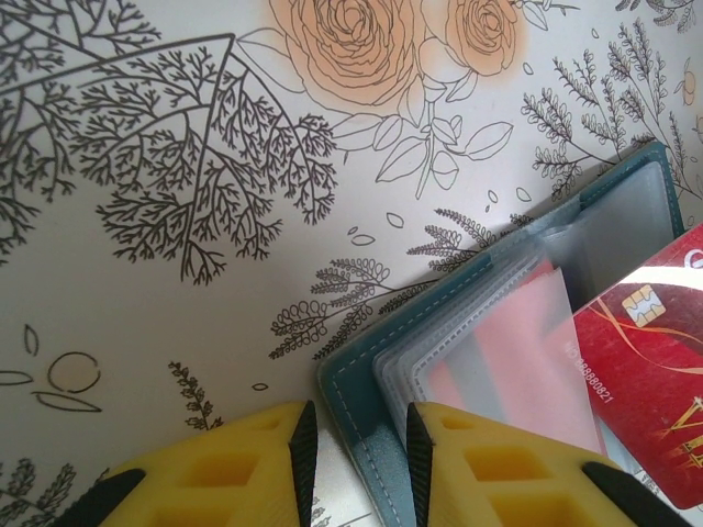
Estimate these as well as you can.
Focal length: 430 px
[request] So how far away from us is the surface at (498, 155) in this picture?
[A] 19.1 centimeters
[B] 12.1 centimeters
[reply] [B] 12.1 centimeters
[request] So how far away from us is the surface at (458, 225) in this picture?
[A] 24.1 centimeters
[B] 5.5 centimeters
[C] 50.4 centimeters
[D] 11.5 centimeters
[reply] [D] 11.5 centimeters
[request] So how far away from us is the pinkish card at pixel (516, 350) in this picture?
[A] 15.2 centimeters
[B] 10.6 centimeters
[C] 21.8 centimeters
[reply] [B] 10.6 centimeters
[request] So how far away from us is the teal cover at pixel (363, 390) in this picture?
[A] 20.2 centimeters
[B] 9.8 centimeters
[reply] [B] 9.8 centimeters
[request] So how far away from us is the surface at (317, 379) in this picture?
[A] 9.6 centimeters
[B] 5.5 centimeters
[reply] [A] 9.6 centimeters
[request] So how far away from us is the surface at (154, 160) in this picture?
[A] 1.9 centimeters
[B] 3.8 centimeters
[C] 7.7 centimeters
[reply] [C] 7.7 centimeters
